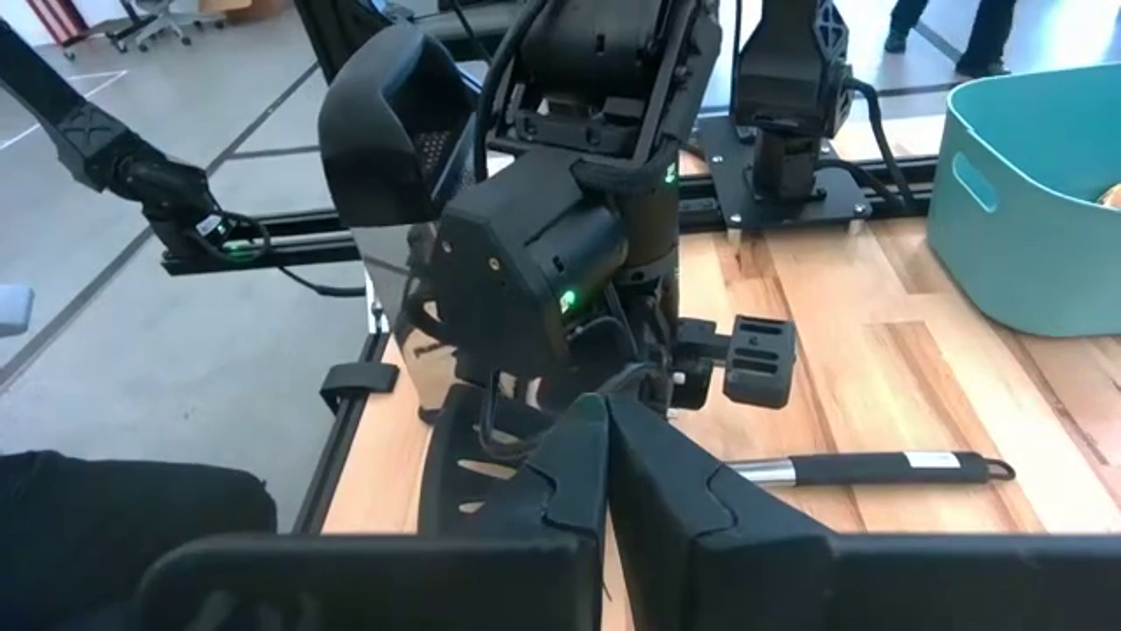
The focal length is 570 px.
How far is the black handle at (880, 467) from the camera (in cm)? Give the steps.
Actual size ~ 12.7 cm
Endpoints: (796, 469), (1011, 466)
Size in the image = sqrt((1011 - 796)**2 + (469 - 466)**2) = 215 px
Depth = focal length * actual size / size in the image = 570 * 12.7 / 215 = 33.7 cm
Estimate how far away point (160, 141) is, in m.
3.094
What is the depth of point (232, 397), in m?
1.615
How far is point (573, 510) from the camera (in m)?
0.062
